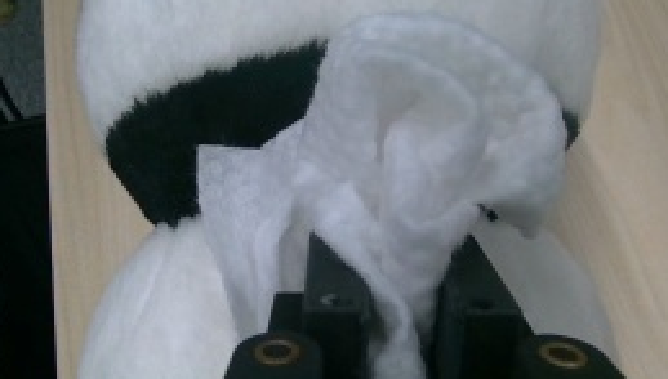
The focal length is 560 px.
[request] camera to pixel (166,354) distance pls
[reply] 11.0 centimetres from the camera.
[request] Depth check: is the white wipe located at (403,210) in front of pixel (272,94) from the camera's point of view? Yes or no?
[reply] Yes.
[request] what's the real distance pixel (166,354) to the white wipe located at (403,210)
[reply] Somewhere around 5.9 centimetres.
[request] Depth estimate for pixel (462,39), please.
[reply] 8.9 centimetres, roughly.
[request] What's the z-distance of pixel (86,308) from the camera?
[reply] Maybe 21.8 centimetres.
